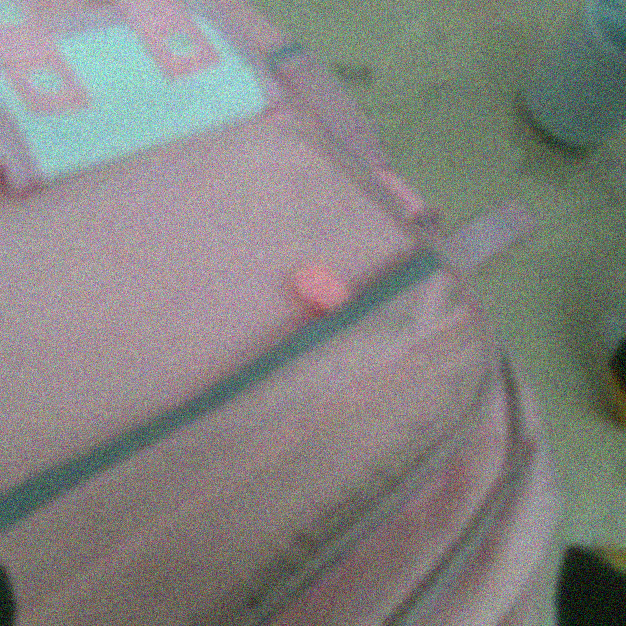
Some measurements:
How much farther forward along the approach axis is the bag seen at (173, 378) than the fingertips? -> 0.09 m
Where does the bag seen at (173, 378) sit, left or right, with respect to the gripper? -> left
